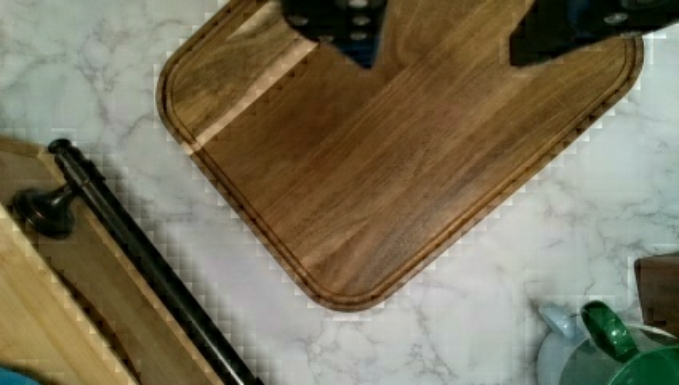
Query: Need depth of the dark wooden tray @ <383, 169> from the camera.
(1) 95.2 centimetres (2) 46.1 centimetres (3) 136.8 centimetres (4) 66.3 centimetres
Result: 2
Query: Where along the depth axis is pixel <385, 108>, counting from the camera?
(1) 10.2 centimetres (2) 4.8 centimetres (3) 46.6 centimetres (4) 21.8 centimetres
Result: 3
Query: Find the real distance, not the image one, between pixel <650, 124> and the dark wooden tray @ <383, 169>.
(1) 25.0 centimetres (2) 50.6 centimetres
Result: 1
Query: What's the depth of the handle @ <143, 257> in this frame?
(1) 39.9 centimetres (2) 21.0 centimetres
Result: 1
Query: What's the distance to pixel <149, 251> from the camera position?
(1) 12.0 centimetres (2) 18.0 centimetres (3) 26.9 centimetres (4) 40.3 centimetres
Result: 4
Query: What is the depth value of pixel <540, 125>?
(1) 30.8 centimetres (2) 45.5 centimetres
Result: 2
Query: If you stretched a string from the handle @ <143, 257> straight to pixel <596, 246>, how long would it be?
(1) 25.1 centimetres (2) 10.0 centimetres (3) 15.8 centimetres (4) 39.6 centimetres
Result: 4
